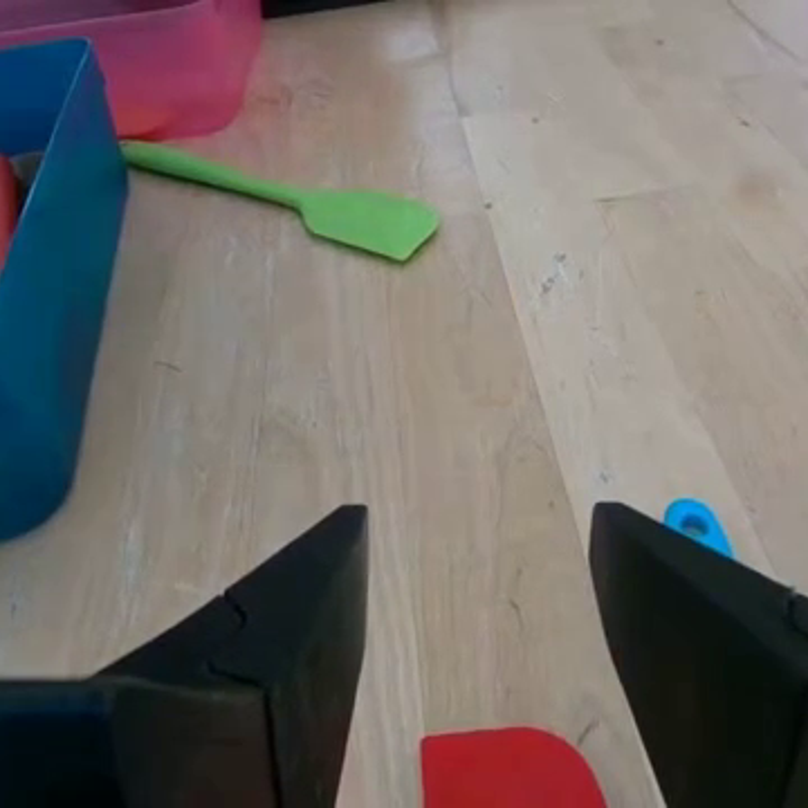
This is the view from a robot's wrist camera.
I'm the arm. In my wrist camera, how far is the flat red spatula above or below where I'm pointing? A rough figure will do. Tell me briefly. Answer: 7 centimeters down in the wrist view.
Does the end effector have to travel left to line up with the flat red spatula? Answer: nope
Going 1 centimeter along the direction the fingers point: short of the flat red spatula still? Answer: yep
